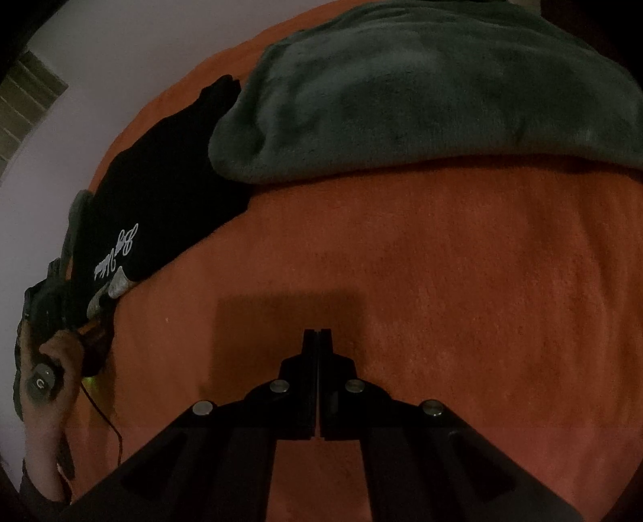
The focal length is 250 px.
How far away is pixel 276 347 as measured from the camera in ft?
0.54

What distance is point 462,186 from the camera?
0.15 meters

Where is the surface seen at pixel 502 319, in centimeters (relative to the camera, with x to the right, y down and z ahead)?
(11.2, 3.5, 12.0)

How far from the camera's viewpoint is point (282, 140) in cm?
17.1

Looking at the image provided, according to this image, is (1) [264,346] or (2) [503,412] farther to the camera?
(1) [264,346]

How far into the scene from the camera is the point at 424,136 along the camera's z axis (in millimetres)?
137

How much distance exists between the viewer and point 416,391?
0.415 ft

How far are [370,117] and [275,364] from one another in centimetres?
18.3

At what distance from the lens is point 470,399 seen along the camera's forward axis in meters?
0.11

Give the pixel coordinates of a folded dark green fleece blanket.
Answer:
[422, 88]

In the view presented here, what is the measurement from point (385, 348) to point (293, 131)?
0.17 m

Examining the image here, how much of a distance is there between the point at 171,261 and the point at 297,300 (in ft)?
0.53

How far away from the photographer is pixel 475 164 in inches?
5.78

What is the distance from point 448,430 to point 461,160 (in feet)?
0.56

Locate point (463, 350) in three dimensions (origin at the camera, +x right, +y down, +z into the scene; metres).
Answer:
(0.085, 0.053, 0.124)

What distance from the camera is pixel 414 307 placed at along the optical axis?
14.3 cm
